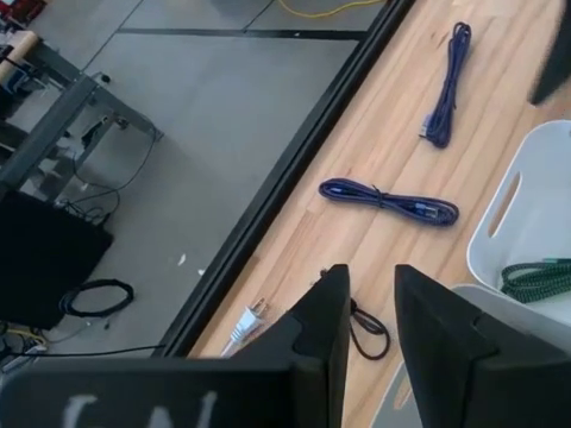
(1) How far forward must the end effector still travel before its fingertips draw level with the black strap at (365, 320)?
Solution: 21.4 cm more.
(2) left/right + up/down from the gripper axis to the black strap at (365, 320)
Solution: Go 1.5 cm right and 16.1 cm down.
